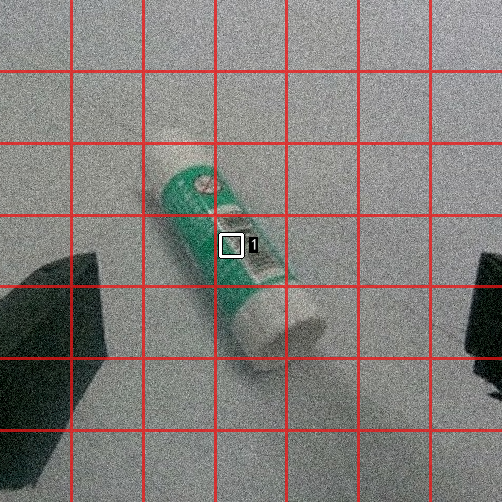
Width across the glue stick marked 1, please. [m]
0.024 m

